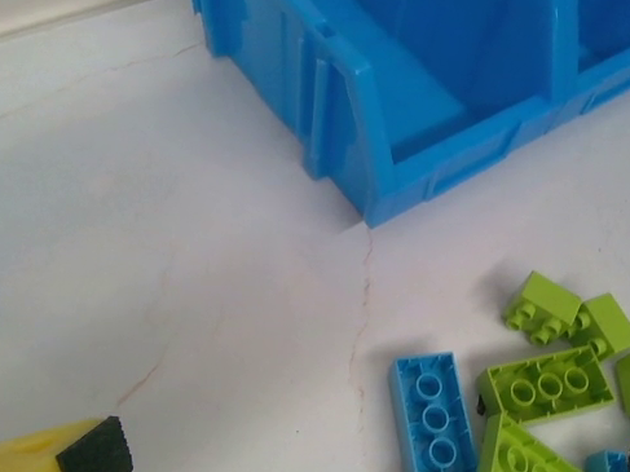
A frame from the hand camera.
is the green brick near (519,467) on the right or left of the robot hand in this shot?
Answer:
Right.
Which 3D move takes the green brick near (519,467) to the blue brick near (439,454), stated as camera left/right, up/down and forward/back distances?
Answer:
Left by 37 mm, up by 3 mm and forward by 7 mm.
